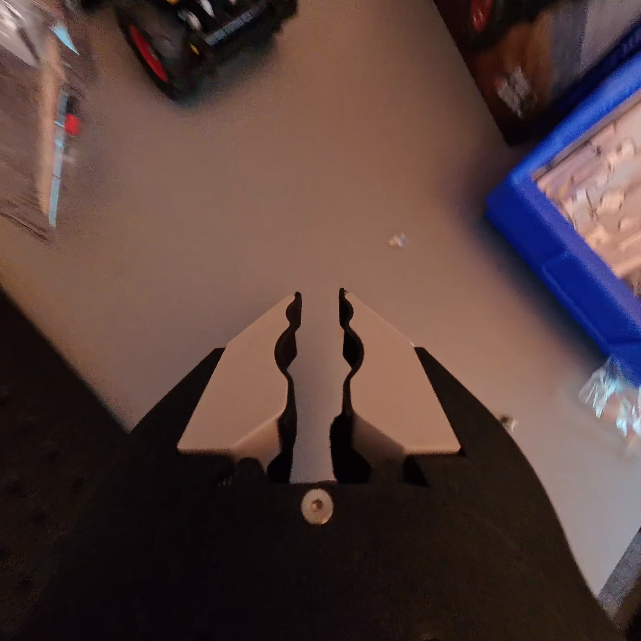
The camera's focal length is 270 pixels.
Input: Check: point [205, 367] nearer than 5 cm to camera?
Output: no
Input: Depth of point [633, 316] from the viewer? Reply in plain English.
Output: That's 17.0 cm.
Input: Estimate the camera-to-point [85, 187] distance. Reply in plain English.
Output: The depth is 20.0 cm.
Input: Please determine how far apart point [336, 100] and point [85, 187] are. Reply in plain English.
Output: 21.3 cm or so.
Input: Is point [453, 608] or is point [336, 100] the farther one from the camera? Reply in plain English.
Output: Point [336, 100].
